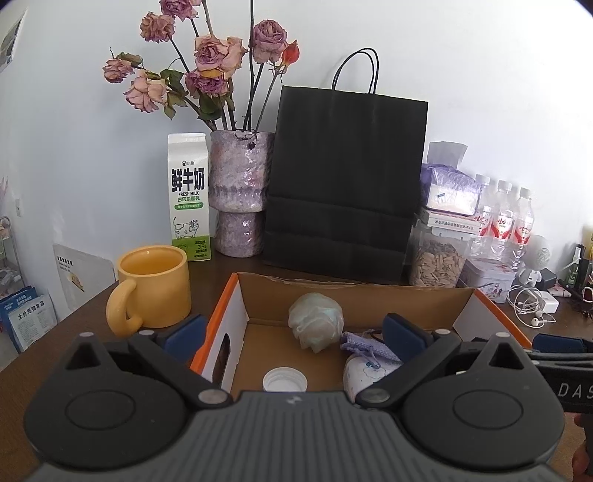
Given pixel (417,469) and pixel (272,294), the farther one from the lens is pixel (272,294).
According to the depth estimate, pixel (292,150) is 44.7 centimetres from the camera.
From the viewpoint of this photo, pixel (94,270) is 79.5 centimetres away.
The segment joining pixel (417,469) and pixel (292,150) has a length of 46.1 centimetres.
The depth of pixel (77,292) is 86.4 centimetres.
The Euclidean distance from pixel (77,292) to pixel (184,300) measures 92.7 centimetres.
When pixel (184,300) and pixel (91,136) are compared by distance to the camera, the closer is pixel (184,300).
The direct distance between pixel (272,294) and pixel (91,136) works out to 78.6 centimetres.
